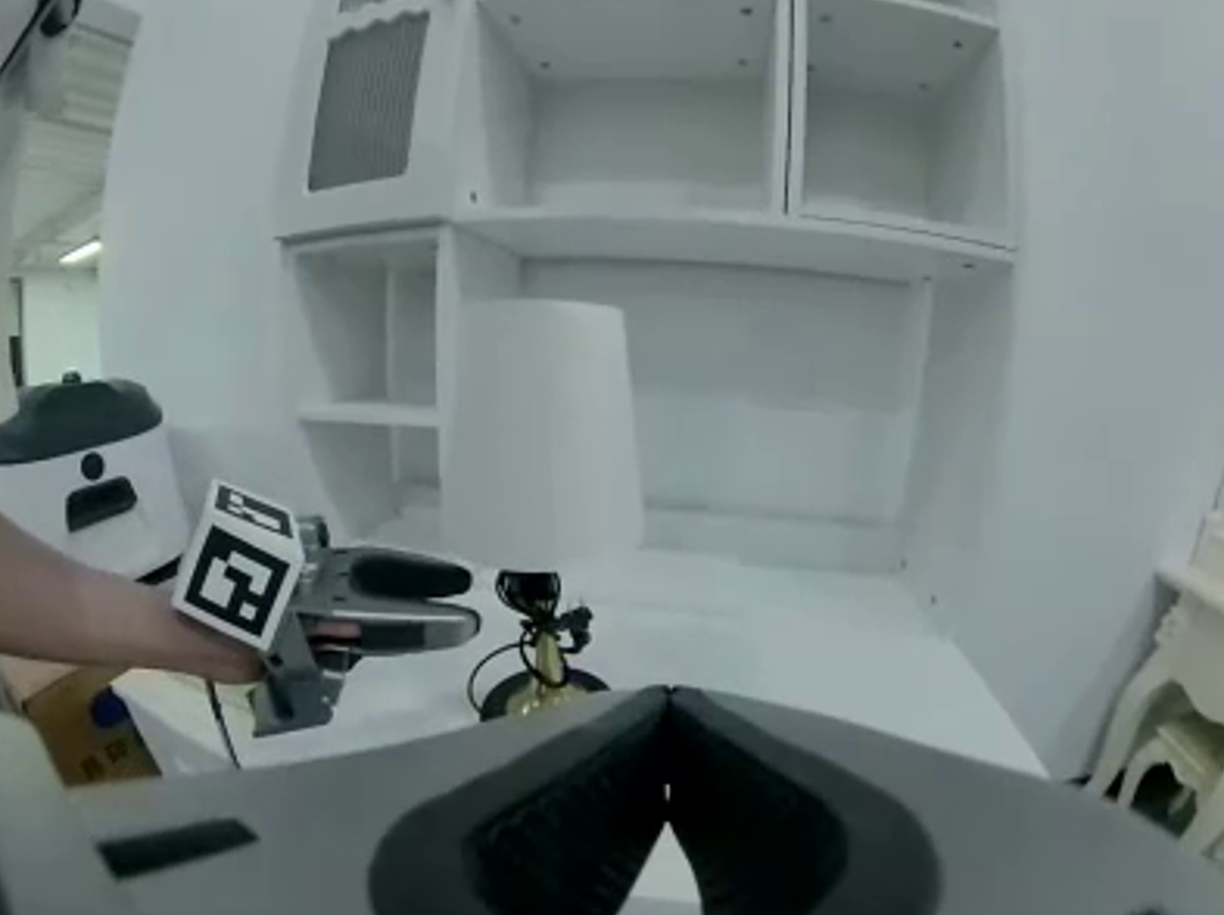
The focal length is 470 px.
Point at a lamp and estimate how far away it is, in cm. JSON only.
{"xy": [540, 459], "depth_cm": 29.2}
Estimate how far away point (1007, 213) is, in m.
0.46
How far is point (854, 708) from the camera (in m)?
0.46
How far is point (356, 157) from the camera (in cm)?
50.1
